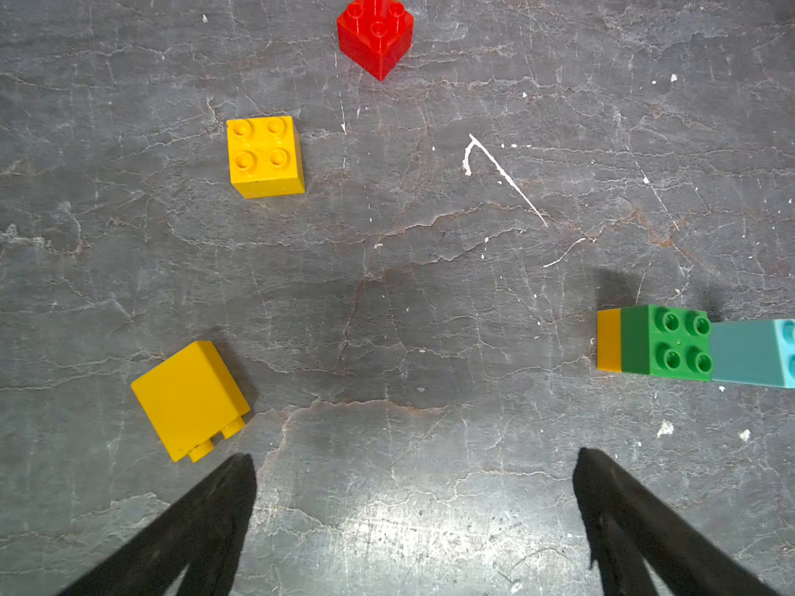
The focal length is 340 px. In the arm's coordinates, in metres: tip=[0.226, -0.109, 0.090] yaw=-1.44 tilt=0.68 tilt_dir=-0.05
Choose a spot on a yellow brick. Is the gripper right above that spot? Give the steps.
Yellow brick: at (191, 400)
Where the gripper would land: (393, 424)
Offset right in the picture: about -0.091 m
Offset up in the picture: about 0.013 m
Picture right, in the arm's axes = (cos(yaw), sin(yaw)) = (cos(-1.44), sin(-1.44)) = (0.130, -0.991)
Picture up, in the arm's axes = (-sin(yaw), cos(yaw)) = (0.991, 0.130)
Move = offset right * picture right + offset up * picture up = -0.091 * (0.130, -0.991) + 0.013 * (0.991, 0.130) = (0.001, 0.092) m
New position = tip + move = (0.226, -0.109) + (0.001, 0.092) = (0.227, -0.017) m
Distance to move = sqrt(0.001^2 + 0.092^2) = 0.092 m
Lined up (within 0.02 m)? 0.092 >= 0.02, so no
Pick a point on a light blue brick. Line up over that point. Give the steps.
Light blue brick: at (757, 350)
Where the gripper would land: (393, 424)
Offset right in the picture: about 0.187 m
Offset up in the picture: about 0.034 m
Picture right, in the arm's axes = (cos(yaw), sin(yaw)) = (cos(-1.44), sin(-1.44)) = (0.130, -0.991)
Picture up, in the arm's axes = (-sin(yaw), cos(yaw)) = (0.991, 0.130)
Move = offset right * picture right + offset up * picture up = 0.187 * (0.130, -0.991) + 0.034 * (0.991, 0.130) = (0.058, -0.181) m
New position = tip + move = (0.226, -0.109) + (0.058, -0.181) = (0.284, -0.290) m
Distance to move = sqrt(0.058^2 + (-0.181)^2) = 0.190 m
Lined up before the move (within 0.02 m)? 0.190 >= 0.02, so no
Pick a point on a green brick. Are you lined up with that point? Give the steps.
Green brick: at (663, 333)
Where the gripper would land: (393, 424)
Offset right in the picture: about 0.124 m
Offset up in the picture: about 0.041 m
Picture right, in the arm's axes = (cos(yaw), sin(yaw)) = (cos(-1.44), sin(-1.44)) = (0.130, -0.991)
Picture up, in the arm's axes = (-sin(yaw), cos(yaw)) = (0.991, 0.130)
Move = offset right * picture right + offset up * picture up = 0.124 * (0.130, -0.991) + 0.041 * (0.991, 0.130) = (0.057, -0.118) m
New position = tip + move = (0.226, -0.109) + (0.057, -0.118) = (0.283, -0.227) m
Distance to move = sqrt(0.057^2 + (-0.118)^2) = 0.131 m
Lined up (within 0.02 m)? 0.131 >= 0.02, so no
